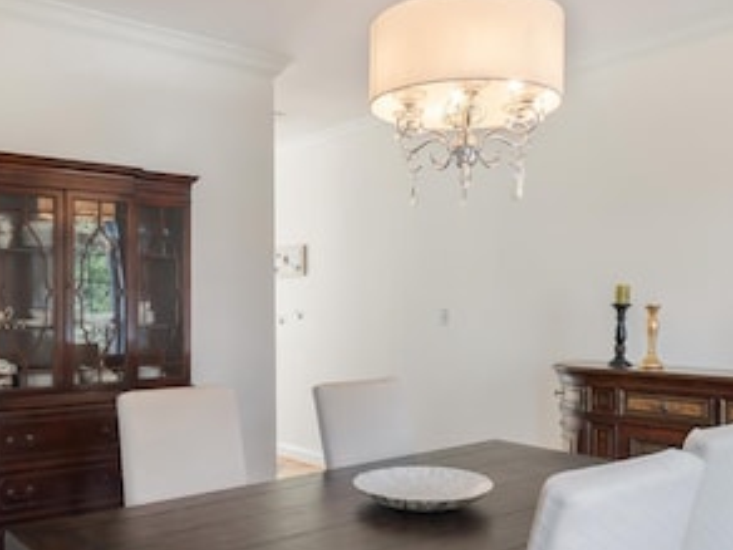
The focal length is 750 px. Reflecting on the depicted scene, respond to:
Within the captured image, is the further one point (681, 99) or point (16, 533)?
point (681, 99)

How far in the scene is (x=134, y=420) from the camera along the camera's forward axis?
2.31 m

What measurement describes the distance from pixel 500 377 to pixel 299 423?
2.17 meters

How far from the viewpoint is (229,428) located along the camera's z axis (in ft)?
8.35

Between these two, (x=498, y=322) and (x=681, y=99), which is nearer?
(x=681, y=99)

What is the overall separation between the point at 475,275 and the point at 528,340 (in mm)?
580

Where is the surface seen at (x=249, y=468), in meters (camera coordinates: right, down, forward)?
(-0.65, 1.07, 4.01)

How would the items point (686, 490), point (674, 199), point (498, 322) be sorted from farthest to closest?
point (498, 322) > point (674, 199) > point (686, 490)

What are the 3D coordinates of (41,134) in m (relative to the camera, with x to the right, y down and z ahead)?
(-1.47, -0.62, 3.38)

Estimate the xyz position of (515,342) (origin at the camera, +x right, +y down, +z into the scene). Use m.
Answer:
(0.87, 0.42, 4.55)

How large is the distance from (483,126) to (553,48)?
334 millimetres

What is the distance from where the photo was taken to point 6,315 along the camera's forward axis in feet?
9.82

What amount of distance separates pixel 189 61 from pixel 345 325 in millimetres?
2513

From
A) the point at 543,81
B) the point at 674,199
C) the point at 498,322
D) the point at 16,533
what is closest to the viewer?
the point at 16,533

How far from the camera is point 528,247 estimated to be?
4542 mm

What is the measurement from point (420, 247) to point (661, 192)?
5.55 feet

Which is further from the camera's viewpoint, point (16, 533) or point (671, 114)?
point (671, 114)

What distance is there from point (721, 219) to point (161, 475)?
9.32 feet

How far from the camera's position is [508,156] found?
15.6ft

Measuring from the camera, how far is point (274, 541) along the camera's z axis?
1.72 metres

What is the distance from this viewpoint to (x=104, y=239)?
128 inches

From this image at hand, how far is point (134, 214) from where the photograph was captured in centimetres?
335

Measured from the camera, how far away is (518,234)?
4599 millimetres
